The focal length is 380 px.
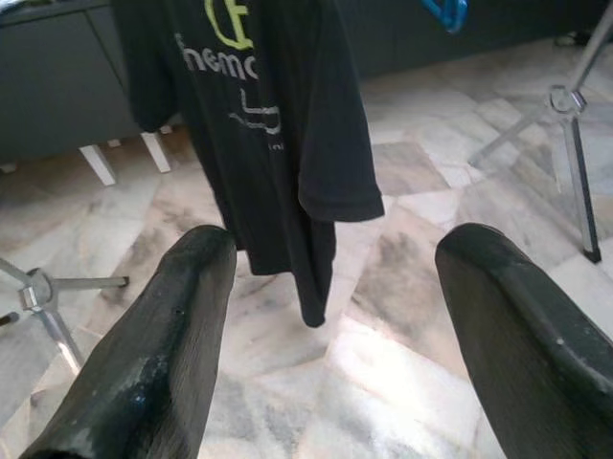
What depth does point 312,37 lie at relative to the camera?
249 millimetres

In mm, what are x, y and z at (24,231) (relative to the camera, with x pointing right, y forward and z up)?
(-770, 1035, -3)

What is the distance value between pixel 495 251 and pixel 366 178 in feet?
0.752

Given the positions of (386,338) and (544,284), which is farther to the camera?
(386,338)

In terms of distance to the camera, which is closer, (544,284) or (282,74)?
(544,284)

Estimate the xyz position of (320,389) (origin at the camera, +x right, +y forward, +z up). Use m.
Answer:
(0.021, 0.694, -0.287)

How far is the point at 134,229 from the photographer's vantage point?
3.225 ft

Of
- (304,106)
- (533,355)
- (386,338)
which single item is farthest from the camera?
(386,338)

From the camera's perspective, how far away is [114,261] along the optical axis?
36.40 inches

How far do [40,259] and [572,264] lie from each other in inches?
48.43

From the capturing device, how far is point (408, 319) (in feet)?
2.463

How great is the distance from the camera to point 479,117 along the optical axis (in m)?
1.113

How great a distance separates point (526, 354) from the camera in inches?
2.52

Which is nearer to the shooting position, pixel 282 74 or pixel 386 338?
pixel 282 74

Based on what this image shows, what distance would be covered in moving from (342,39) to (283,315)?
62.1 cm

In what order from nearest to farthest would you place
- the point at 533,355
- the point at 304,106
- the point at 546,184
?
the point at 533,355 → the point at 304,106 → the point at 546,184

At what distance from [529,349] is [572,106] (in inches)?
32.38

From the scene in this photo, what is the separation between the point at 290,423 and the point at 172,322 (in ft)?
2.238

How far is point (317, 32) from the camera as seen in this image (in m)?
0.241

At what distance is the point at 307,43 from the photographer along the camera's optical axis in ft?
0.840

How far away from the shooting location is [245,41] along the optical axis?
30.8 centimetres

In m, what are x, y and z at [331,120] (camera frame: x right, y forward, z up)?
(0.017, 0.273, 0.078)

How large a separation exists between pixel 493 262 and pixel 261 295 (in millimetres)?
764
